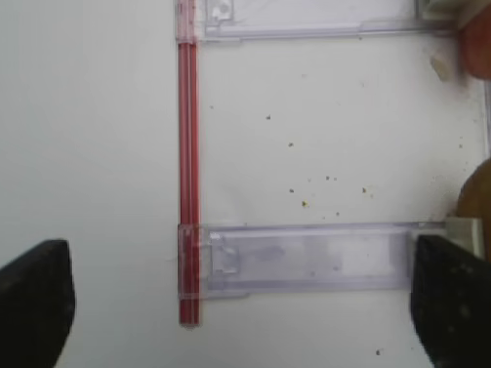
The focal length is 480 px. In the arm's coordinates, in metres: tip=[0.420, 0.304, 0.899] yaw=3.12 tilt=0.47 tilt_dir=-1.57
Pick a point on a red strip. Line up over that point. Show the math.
Red strip: at (187, 51)
Where the gripper would land: (243, 238)
Gap right in the image ≈ -0.030 m
Gap up in the image ≈ 0.104 m
Image right, in the arm's axes = (cos(yaw), sin(yaw)) = (cos(3.12), sin(3.12)) = (-1.000, 0.022)
Image up, in the arm's axes = (-sin(yaw), cos(yaw)) = (-0.022, -1.000)
Move = gap right · image right + gap up · image up = -0.030 · (-1.000, 0.022) + 0.104 · (-0.022, -1.000) = (0.028, -0.105) m
New position = tip + move = (0.420, 0.304) + (0.028, -0.105) = (0.448, 0.199) m
Distance to move = √(0.028² + (-0.105)²) = 0.109 m
Lined up before the move (within 0.02 m)? 0.109 ≥ 0.02, so no
